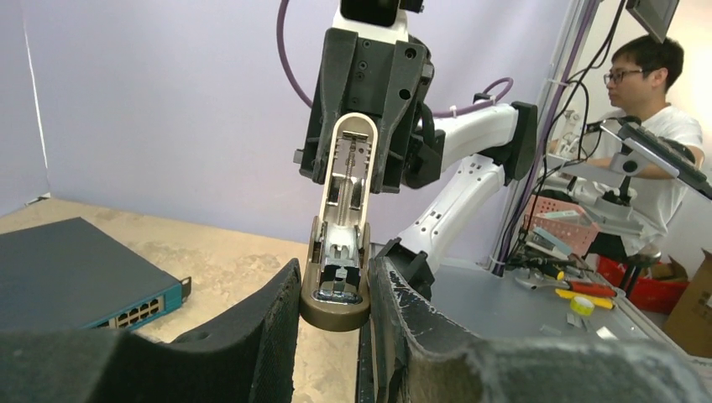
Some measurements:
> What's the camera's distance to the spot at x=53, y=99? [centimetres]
74.0 centimetres.
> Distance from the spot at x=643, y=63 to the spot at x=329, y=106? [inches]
63.7 inches.
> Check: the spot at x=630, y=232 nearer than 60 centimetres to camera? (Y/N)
N.
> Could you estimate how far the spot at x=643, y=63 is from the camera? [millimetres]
1332 millimetres.
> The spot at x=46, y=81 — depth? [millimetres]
729 millimetres.
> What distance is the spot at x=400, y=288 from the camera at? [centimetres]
11.1 centimetres.
